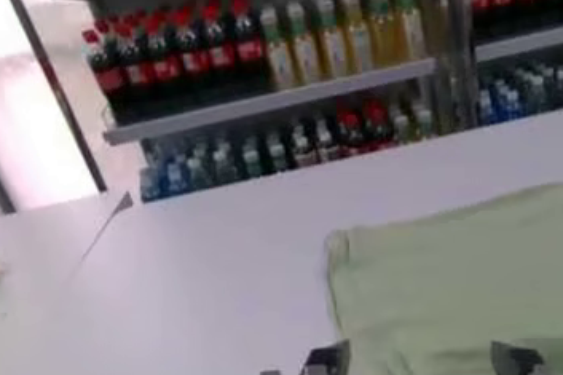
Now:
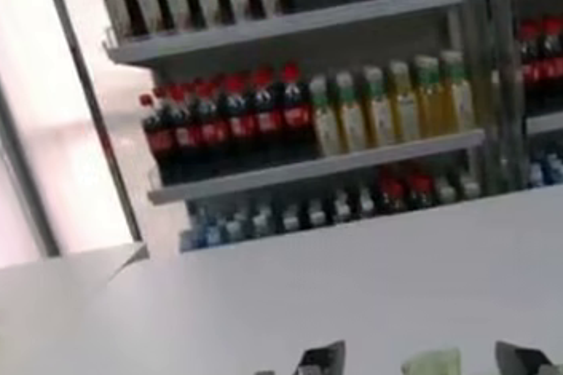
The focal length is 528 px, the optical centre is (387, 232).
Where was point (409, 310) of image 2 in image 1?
[381, 241]
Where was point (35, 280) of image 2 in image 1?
[28, 230]
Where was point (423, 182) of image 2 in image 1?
[377, 112]
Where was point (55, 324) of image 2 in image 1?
[64, 270]
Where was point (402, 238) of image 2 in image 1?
[369, 177]
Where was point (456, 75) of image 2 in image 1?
[407, 4]
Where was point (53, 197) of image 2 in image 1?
out of view
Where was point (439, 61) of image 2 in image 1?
out of view
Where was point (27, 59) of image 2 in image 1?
out of view
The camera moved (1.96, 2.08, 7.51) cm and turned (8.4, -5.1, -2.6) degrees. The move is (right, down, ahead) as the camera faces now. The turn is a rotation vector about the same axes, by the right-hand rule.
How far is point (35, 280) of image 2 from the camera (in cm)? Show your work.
Match in image 1: (28, 230)
Lens distortion: small
Corrected for the turn = (28, 230) rotated by (-8.4, 5.1, 2.6) degrees = (89, 291)
Parallax in x = 89 - 35 = 54 px
Pixels from centre = 89 - 387 = -298 px
Depth = (focal length · move right - pixels from centre · move ahead) / parallax = (528 · 1.96 - (-298) · 7.51) / 54 = (1034.88 - (-2237.98)) / 54 = 3272.86 / 54 = 60.6 cm
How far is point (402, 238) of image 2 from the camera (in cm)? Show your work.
Match in image 1: (369, 177)
Lens distortion: small
Corrected for the turn = (369, 177) rotated by (-8.4, 5.1, 2.6) degrees = (417, 255)
Parallax in y = 255 - 238 = 17 px
Pixels from centre = 255 - 232 = 23 px
Depth = (focal length · move down - pixels from centre · move ahead) / parallax = (528 · 2.08 - 23 · 7.51) / 17 = (1098.24 - 172.73) / 17 = 925.51 / 17 = 54.4 cm
